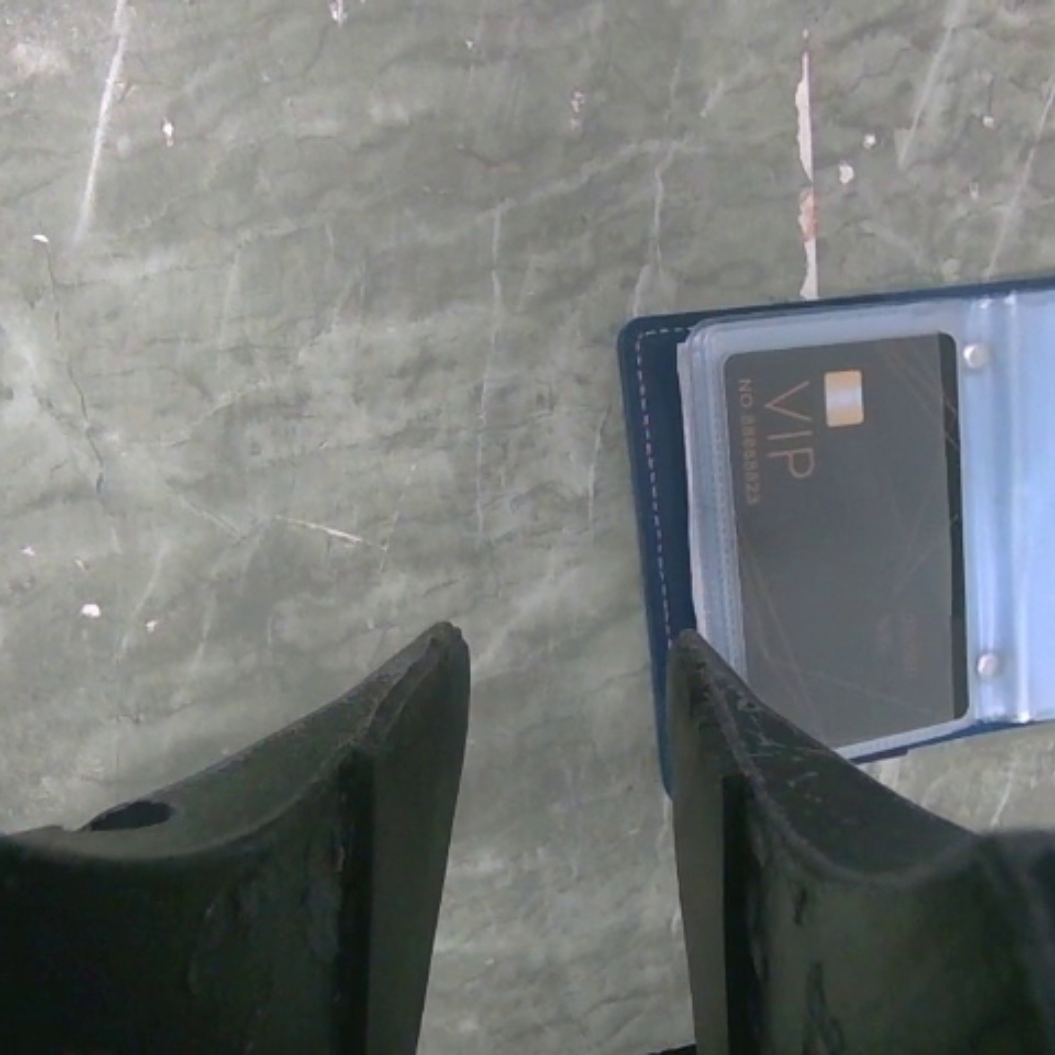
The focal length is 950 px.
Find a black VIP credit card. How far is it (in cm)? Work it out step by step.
Position in the image: (842, 407)
Edge pixels: (838, 346), (868, 740)
Size in the image = √((868 - 838)² + (740 - 346)²) = 395 px
True size ≈ 8.5 cm
Depth = focal length × true size / size in the image = 950 × 8.5 / 395 = 20.4 cm
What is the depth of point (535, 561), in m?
0.197
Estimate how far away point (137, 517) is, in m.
0.179
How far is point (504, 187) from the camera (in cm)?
18.6
